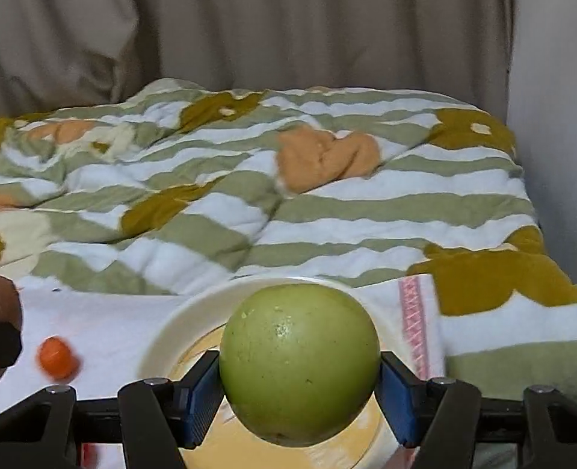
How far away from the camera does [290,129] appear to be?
1007 mm

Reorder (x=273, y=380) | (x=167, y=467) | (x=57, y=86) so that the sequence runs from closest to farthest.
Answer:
(x=167, y=467) < (x=273, y=380) < (x=57, y=86)

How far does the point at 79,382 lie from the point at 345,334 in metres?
0.304

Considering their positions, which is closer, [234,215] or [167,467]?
[167,467]

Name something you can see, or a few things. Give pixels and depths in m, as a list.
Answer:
- small orange mandarin [57, 355]: 0.331 m

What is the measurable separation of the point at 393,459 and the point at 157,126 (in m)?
1.056

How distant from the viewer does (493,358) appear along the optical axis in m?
0.435

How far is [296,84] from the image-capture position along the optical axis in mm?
1402

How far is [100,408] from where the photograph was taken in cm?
9.2

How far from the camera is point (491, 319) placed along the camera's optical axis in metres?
0.455

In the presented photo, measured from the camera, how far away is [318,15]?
4.050 ft

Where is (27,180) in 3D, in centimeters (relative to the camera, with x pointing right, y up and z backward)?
(-64.6, 14.0, -97.9)

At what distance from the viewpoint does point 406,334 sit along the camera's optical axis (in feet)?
1.134

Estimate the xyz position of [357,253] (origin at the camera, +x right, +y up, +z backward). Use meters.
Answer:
(0.098, -0.027, -0.640)

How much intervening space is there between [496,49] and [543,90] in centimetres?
26.2

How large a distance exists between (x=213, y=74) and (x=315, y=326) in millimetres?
1433

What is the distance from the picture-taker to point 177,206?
811 millimetres
